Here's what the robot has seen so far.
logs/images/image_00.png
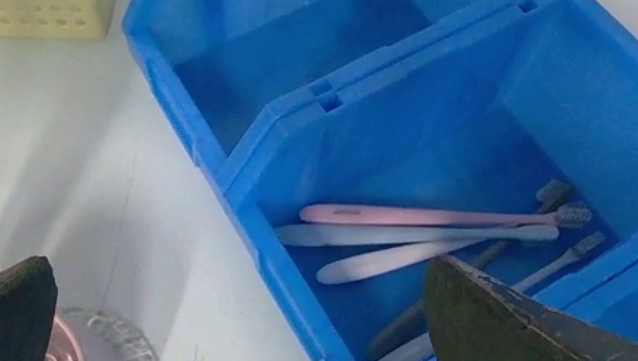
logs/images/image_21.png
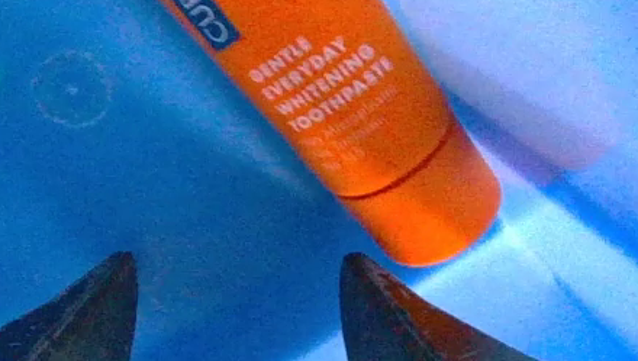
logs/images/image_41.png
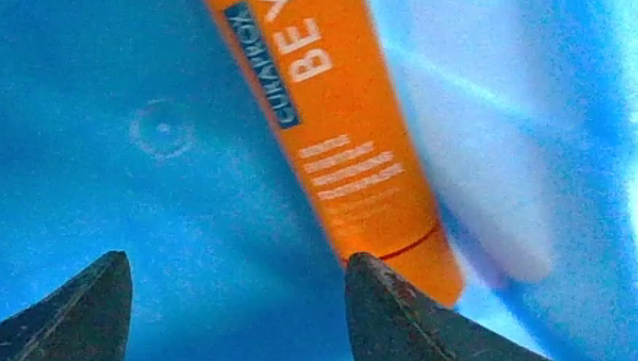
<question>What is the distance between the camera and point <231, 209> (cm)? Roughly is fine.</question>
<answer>18</answer>
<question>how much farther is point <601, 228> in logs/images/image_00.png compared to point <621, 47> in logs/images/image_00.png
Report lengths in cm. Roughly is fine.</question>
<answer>7</answer>
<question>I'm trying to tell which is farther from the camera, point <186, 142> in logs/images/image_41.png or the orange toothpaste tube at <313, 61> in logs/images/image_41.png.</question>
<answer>point <186, 142> in logs/images/image_41.png</answer>
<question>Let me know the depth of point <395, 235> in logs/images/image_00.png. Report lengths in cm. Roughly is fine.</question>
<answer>41</answer>
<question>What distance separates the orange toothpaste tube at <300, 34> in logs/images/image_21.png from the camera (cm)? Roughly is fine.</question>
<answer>11</answer>
